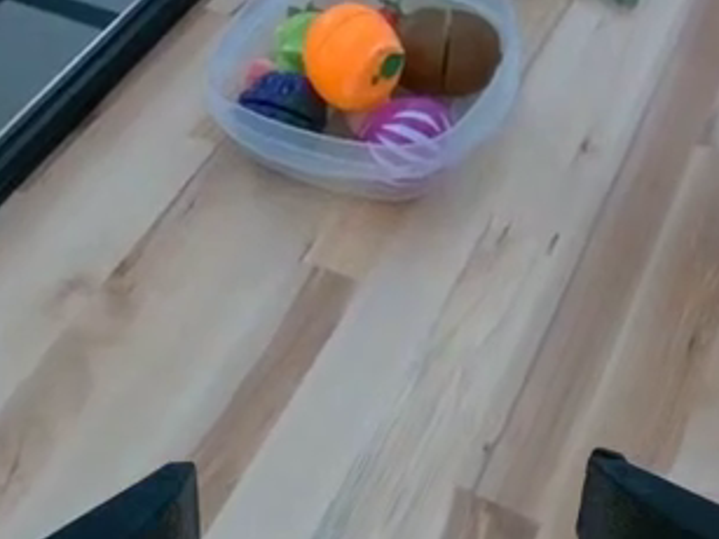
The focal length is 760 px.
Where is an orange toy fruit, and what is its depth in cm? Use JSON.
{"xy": [350, 48], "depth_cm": 40.1}
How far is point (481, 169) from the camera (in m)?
0.450
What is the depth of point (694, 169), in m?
0.439
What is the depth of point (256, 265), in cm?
42.6
